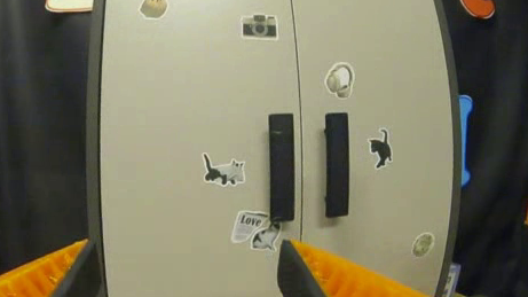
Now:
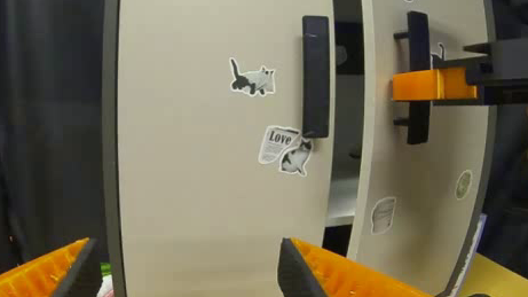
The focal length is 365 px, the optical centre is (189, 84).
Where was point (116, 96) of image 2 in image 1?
[98, 186]
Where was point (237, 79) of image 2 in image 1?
[210, 172]
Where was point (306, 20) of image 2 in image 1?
[272, 117]
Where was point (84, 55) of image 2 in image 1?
[68, 127]
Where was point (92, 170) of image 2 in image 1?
[78, 236]
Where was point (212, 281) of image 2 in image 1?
out of view
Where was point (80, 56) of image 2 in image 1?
[64, 128]
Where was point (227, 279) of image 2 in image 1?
out of view
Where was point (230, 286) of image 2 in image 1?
out of view
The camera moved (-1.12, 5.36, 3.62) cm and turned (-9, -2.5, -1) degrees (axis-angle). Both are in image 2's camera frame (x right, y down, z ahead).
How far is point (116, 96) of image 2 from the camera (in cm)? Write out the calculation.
In image 1: (98, 186)
Lens distortion: too large to triangulate
Estimated depth ≈ 38.9 cm
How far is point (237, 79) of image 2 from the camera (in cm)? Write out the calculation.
In image 1: (210, 172)
Lens distortion: too large to triangulate
Estimated depth ≈ 38.8 cm
